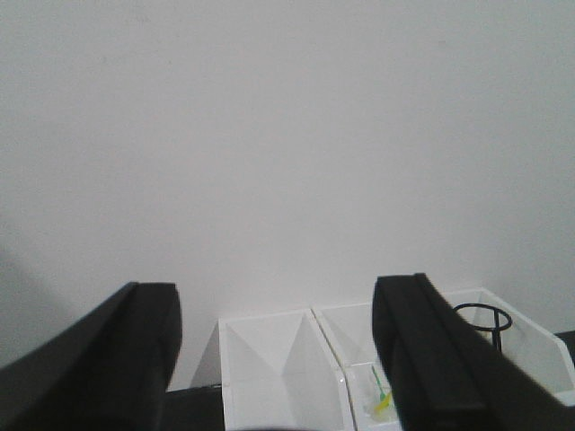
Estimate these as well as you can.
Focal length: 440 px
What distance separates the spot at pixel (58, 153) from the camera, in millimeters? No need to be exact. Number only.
625
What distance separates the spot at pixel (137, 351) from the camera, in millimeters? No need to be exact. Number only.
88
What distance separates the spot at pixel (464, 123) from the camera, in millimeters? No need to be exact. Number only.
723
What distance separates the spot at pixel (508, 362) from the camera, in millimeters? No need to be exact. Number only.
82
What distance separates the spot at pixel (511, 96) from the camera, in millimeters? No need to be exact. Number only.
729
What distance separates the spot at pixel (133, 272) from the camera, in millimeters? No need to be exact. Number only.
676
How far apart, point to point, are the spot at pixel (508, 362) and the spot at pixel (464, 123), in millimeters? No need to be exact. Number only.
709
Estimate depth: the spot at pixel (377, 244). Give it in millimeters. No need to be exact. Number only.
740
